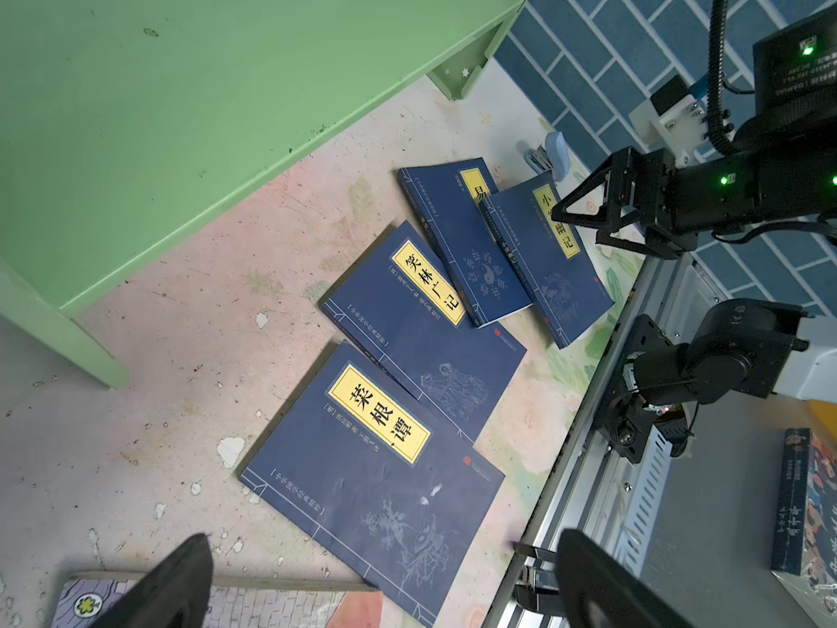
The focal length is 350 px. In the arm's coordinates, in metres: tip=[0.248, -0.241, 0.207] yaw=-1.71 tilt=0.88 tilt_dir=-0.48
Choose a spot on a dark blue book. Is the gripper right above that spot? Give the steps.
Dark blue book: at (362, 467)
Where the gripper would land: (281, 506)
Error right in the picture: about 0.061 m
Error up in the picture: about 0.025 m
Picture right, in the arm's axes = (cos(yaw), sin(yaw)) = (cos(-1.71), sin(-1.71)) = (-0.139, -0.990)
Picture up, in the arm's axes = (-sin(yaw), cos(yaw)) = (0.990, -0.139)
Move = error right * picture right + error up * picture up = 0.061 * (-0.139, -0.990) + 0.025 * (0.990, -0.139) = (0.016, -0.064) m
New position = tip + move = (0.248, -0.241) + (0.016, -0.064) = (0.264, -0.305) m
Length of the move = sqrt(0.016^2 + (-0.064)^2) = 0.066 m
Lined up (within 0.02 m)? 0.066 >= 0.02, so no
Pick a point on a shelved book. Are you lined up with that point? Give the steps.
Shelved book: at (446, 188)
Where the gripper would land: (281, 506)
Error right in the picture: about 0.155 m
Error up in the picture: about 0.311 m
Picture right, in the arm's axes = (cos(yaw), sin(yaw)) = (cos(-1.71), sin(-1.71)) = (-0.139, -0.990)
Picture up, in the arm's axes = (-sin(yaw), cos(yaw)) = (0.990, -0.139)
Move = error right * picture right + error up * picture up = 0.155 * (-0.139, -0.990) + 0.311 * (0.990, -0.139) = (0.286, -0.197) m
New position = tip + move = (0.248, -0.241) + (0.286, -0.197) = (0.534, -0.438) m
Length of the move = sqrt(0.286^2 + (-0.197)^2) = 0.347 m
Lined up (within 0.02 m)? 0.347 >= 0.02, so no
